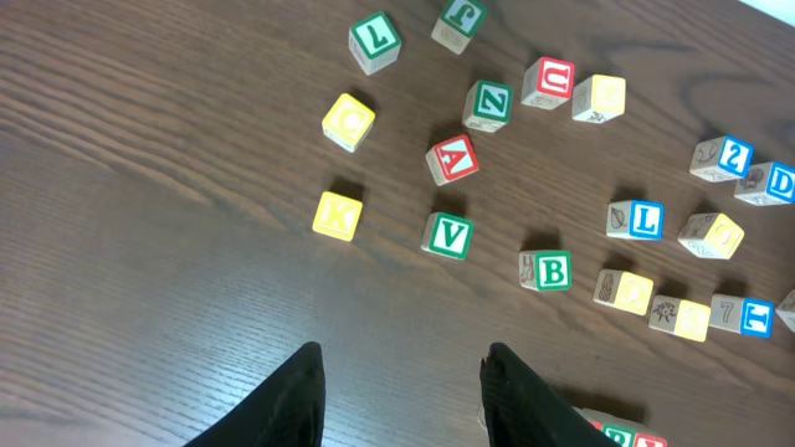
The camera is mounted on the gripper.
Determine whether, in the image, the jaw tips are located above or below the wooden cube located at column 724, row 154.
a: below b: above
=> a
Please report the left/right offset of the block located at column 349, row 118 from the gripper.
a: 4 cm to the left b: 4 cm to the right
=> a
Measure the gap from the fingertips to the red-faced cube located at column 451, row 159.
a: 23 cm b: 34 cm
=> a
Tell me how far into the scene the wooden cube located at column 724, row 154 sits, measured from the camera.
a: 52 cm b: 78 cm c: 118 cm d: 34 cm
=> d
